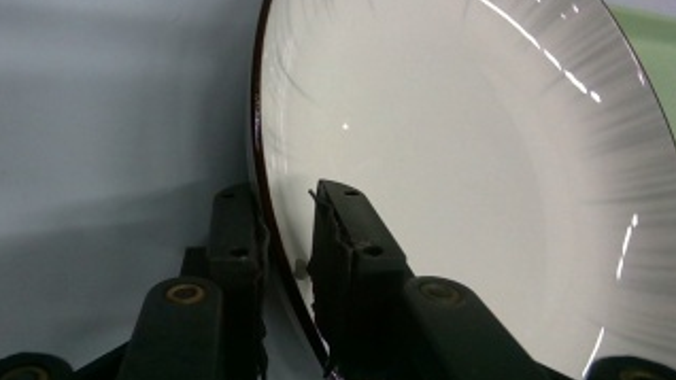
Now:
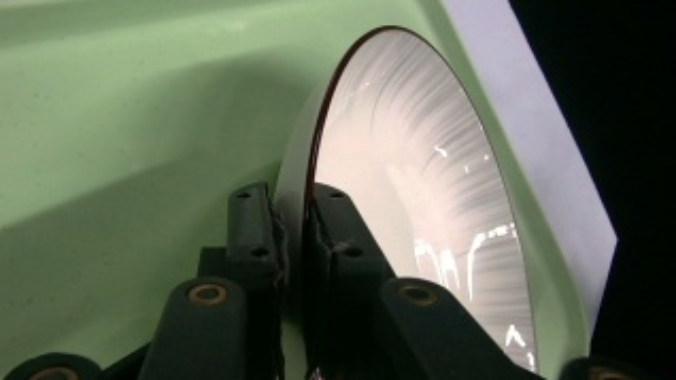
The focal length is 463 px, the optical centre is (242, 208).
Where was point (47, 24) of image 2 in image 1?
[670, 32]
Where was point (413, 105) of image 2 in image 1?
out of view
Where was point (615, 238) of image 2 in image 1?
out of view
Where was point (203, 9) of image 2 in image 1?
out of view
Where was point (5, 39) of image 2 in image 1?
[656, 35]
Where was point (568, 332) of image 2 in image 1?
out of view
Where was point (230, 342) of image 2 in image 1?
on the gripper
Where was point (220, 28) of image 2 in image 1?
out of view
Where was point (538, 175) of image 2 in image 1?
out of view
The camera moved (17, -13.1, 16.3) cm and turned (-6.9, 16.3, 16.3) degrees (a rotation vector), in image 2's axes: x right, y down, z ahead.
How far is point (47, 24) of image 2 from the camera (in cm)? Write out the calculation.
Same point in image 1: (670, 32)
Lens distortion: small
Without the rotation = (670, 32) rotated by (6.9, -16.3, -16.3) degrees = (430, -82)
Disparity in x = 430 - 47 = 383 px
Pixels from centre = 430 - 242 = 188 px
Depth = (focal length * move right - pixels from centre * move ahead) / disparity = (463 * 17 - 188 * 16.3) / 383 = (7871 - 3064.4) / 383 = 4806.6 / 383 = 12.5 cm
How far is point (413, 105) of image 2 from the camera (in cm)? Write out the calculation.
Same point in image 1: out of view, so can't triangulate
Depth by eye ≈ 18.7 cm
